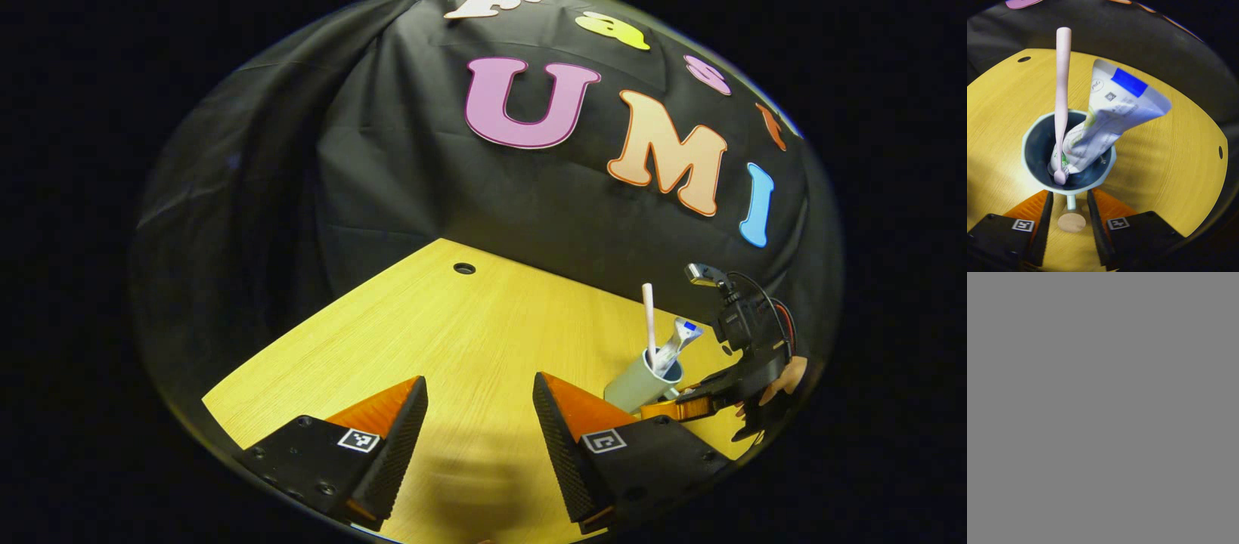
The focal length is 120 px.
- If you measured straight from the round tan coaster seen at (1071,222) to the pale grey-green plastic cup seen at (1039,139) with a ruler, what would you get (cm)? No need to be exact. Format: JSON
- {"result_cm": 11}
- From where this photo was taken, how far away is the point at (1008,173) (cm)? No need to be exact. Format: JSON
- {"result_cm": 16}
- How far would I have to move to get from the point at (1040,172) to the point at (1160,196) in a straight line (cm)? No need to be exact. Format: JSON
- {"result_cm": 23}
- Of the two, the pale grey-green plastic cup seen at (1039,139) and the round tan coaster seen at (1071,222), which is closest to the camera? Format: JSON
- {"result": "round tan coaster"}
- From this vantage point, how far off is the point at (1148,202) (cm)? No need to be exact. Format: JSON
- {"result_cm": 19}
